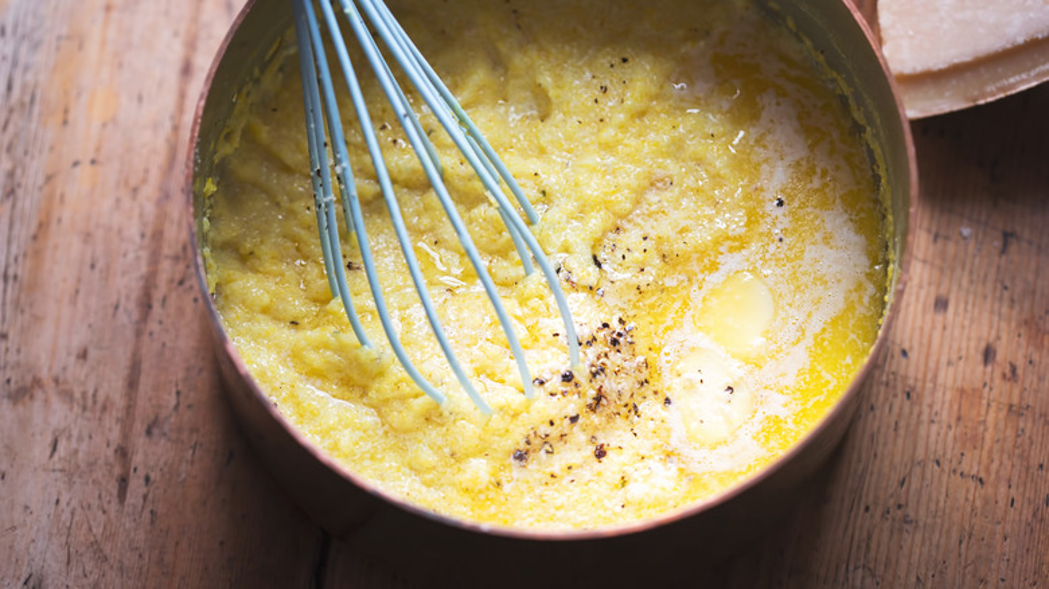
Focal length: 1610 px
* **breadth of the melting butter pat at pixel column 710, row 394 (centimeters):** 2.0
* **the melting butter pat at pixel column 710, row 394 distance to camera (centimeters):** 42.5
